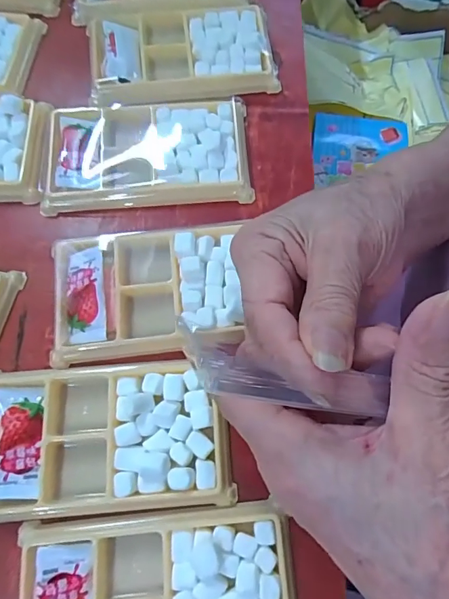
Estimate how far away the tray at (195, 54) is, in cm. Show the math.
Endpoints: (90, 63), (271, 48)
Actual size: about 13.5 cm
Size in pixels = sqrt((271 - 90)^2 + (63 - 48)^2) = 182 px
Focal length: about 430 px
Depth = focal length * actual size / size in pixels = 430 * 13.5 / 182 = 31.9 cm
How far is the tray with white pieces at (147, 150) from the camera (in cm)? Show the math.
Endpoints: (46, 169), (247, 154)
Actual size: about 13.6 cm
Size in pixels = sqrt((247 - 46)^2 + (169 - 154)^2) = 202 px
Depth = focal length * actual size / size in pixels = 430 * 13.6 / 202 = 29.0 cm
